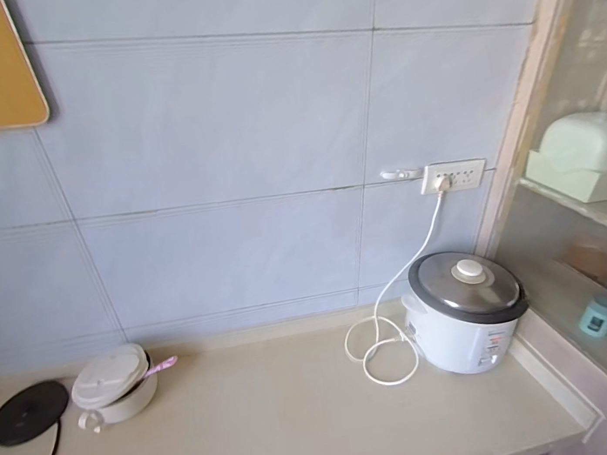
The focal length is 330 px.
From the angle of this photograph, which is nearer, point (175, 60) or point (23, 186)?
point (175, 60)

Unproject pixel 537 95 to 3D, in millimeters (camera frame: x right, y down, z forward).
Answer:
(484, -274, 676)

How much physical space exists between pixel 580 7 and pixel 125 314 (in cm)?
145.0

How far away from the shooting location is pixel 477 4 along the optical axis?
0.609m

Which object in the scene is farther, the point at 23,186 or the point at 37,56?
the point at 23,186

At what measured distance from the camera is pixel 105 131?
58.9 cm

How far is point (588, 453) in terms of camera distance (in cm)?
68.1

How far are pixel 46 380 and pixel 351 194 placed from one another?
0.859 metres

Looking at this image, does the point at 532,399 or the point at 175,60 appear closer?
the point at 175,60

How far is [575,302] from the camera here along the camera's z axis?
77.2 centimetres

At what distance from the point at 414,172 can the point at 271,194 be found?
0.324m

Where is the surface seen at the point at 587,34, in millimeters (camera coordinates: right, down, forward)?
(796, -542, 915)

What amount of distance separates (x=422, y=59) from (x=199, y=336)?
80.9cm

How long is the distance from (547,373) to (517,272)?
0.762 ft

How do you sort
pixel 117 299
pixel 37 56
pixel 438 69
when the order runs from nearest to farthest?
1. pixel 37 56
2. pixel 438 69
3. pixel 117 299

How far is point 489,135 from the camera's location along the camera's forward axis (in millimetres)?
755

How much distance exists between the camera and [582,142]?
0.621 m

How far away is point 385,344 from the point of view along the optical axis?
0.870 m

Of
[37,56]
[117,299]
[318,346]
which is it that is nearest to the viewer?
[37,56]

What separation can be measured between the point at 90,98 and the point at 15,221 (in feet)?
1.583

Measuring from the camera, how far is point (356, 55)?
2.002 ft

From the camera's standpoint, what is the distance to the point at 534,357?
29.69 inches

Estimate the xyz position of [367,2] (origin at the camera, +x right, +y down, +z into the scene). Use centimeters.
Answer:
(11.3, -39.7, 57.6)
